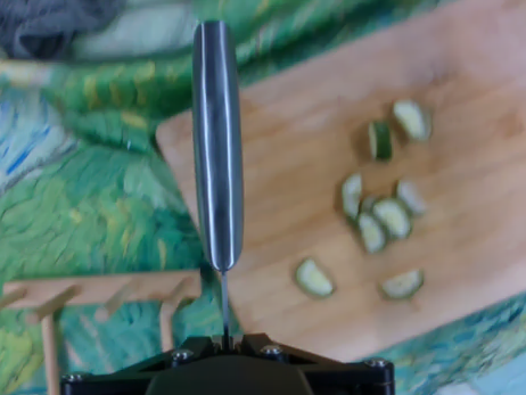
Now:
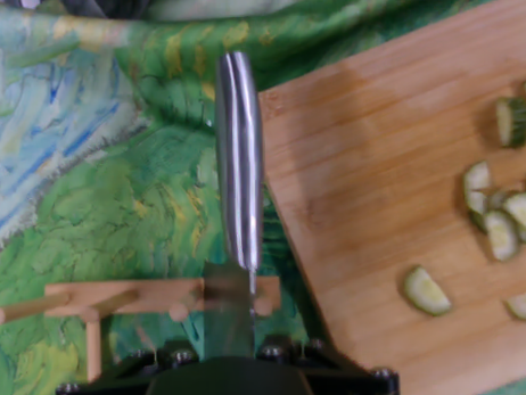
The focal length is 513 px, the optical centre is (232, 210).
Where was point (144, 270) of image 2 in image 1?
[83, 268]
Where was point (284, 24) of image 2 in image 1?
[184, 63]
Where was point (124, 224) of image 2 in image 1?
[63, 230]
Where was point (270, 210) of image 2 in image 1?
[186, 215]
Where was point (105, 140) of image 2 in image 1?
[40, 159]
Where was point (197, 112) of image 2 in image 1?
[117, 135]
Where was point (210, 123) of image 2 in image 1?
[129, 144]
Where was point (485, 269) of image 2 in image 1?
[361, 259]
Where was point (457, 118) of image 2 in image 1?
[336, 136]
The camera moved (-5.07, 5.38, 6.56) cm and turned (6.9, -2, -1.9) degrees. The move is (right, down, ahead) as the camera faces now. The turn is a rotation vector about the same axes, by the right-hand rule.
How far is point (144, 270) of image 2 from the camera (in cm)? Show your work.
In image 1: (83, 268)
Lens distortion: small
With the camera's turn undone = (83, 268) rotated by (-6.9, 2, 1.9) degrees = (97, 326)
Disparity in y = 326 - 270 = 56 px
Pixels from centre = 326 - 210 = 116 px
Depth = (focal length * move down - pixels from centre * move ahead) / disparity = (513 * 5.38 - 116 * 6.56) / 56 = (2759.94 - 760.96) / 56 = 1998.98 / 56 = 35.7 cm
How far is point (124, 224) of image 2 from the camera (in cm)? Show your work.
In image 1: (63, 230)
Lens distortion: small
With the camera's turn undone = (63, 230) rotated by (-6.9, 2, 1.9) degrees = (79, 287)
Disparity in y = 287 - 224 = 63 px
Pixels from centre = 287 - 210 = 77 px
Depth = (focal length * move down - pixels from centre * move ahead) / disparity = (513 * 5.38 - 77 * 6.56) / 63 = (2759.94 - 505.12) / 63 = 2254.82 / 63 = 35.8 cm
